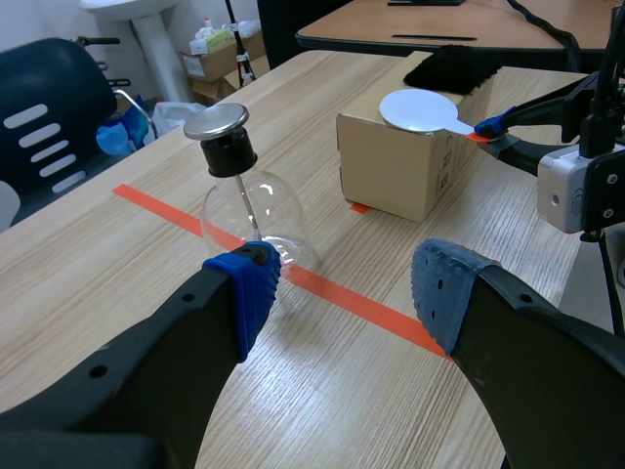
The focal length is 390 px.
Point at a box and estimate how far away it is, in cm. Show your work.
Position in the image: (395, 170)
Edges: (361, 93), (441, 194)
Apparent span = √((441 − 361)² + (194 − 93)²) = 129 px
True span ≈ 13.2 cm
Distance = focal length × true span ÷ apparent span = 390 × 13.2 ÷ 129 = 39.9 cm
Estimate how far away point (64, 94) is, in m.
1.00
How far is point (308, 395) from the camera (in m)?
0.28
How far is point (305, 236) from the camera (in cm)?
35.8
